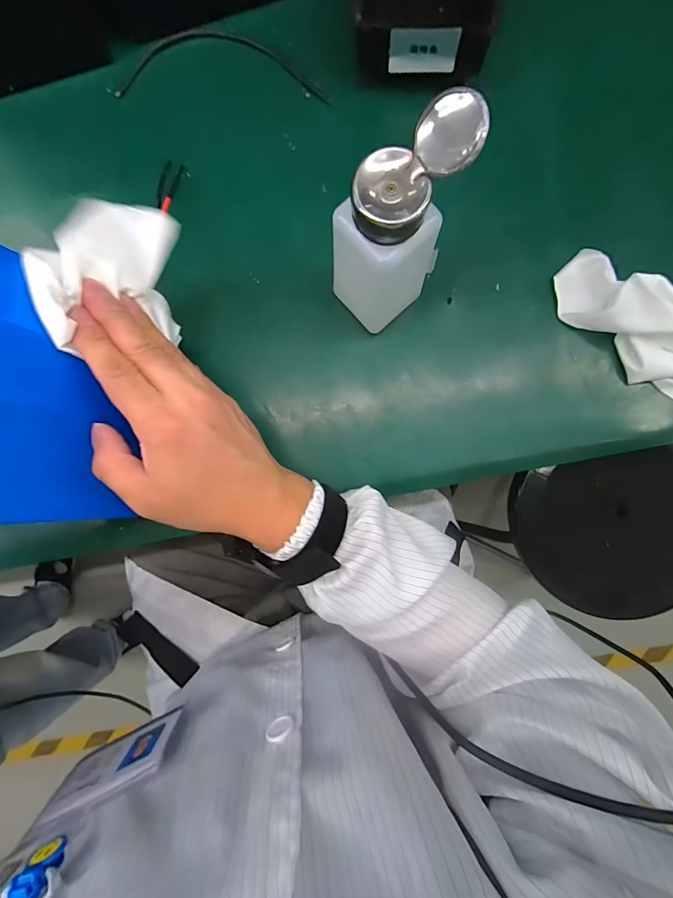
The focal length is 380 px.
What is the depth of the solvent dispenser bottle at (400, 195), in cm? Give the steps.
Endpoints: (464, 86), (365, 328)
True size ≈ 16.4 cm
Apparent size = sqrt((464 - 365)^2 + (328 - 86)^2) = 261 px
Distance = focal length * true size / apparent size = 380 * 16.4 / 261 = 23.9 cm
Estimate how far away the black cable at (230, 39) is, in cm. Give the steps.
Endpoints: (110, 91), (326, 96)
True size ≈ 17.9 cm
Apparent size = sqrt((326 - 110)^2 + (96 - 91)^2) = 216 px
Distance = focal length * true size / apparent size = 380 * 17.9 / 216 = 31.5 cm
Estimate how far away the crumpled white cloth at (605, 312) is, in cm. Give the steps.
Endpoints: (579, 251), (672, 398)
True size ≈ 13.0 cm
Apparent size = sqrt((672 - 579)^2 + (398 - 251)^2) = 174 px
Distance = focal length * true size / apparent size = 380 * 13.0 / 174 = 28.4 cm
